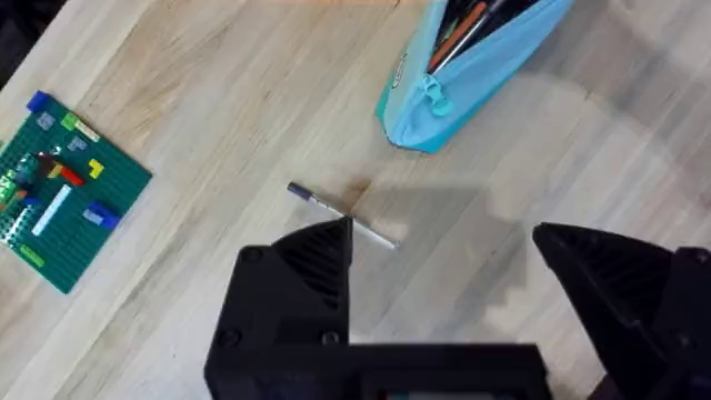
**Find the bag and give the pixel.**
column 478, row 67

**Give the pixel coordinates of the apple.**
no apple in this image

**Range to the spot at column 528, row 327?**
about 15.4 inches

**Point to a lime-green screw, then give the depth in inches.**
not visible

